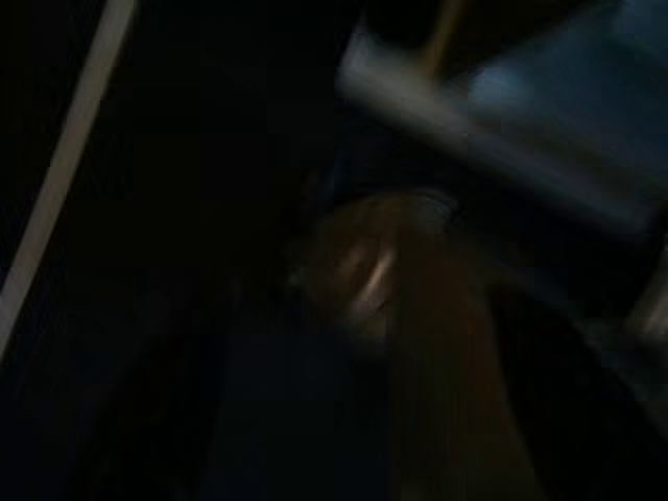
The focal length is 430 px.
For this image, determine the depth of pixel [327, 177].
0.637 m

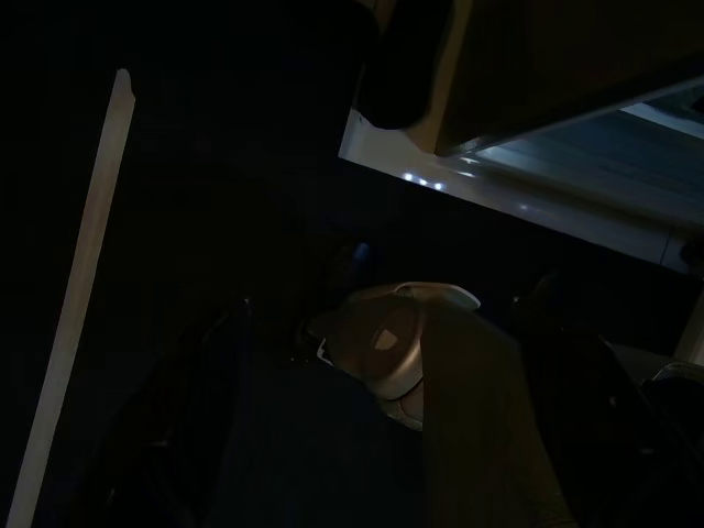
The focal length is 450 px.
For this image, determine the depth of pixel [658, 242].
0.741 m

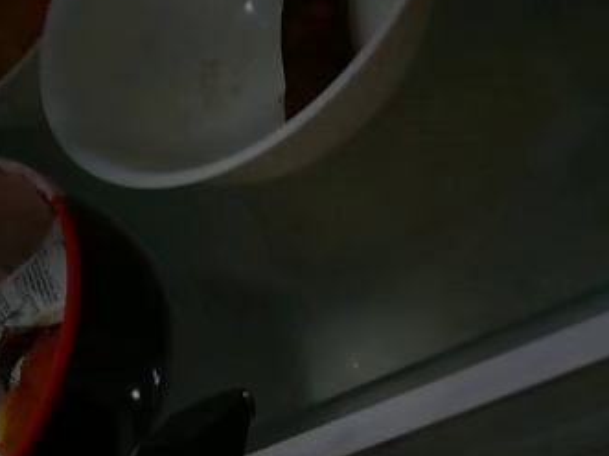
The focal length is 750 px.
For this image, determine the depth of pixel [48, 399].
0.202 m

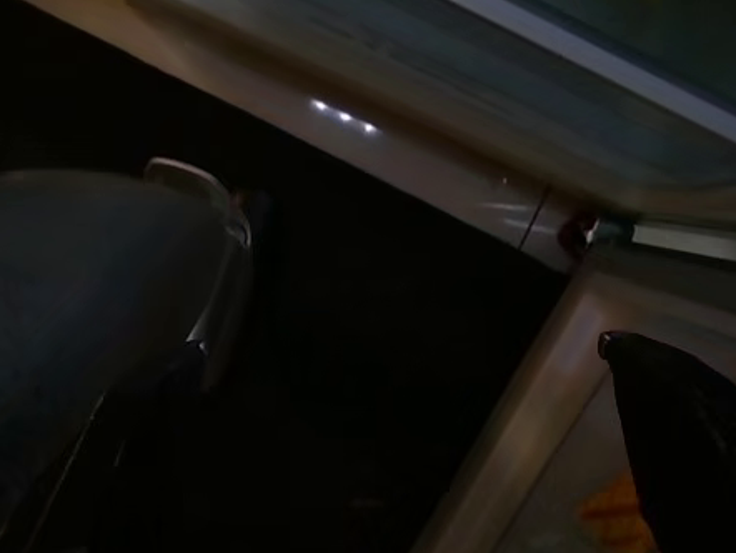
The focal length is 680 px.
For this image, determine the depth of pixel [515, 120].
0.532 m

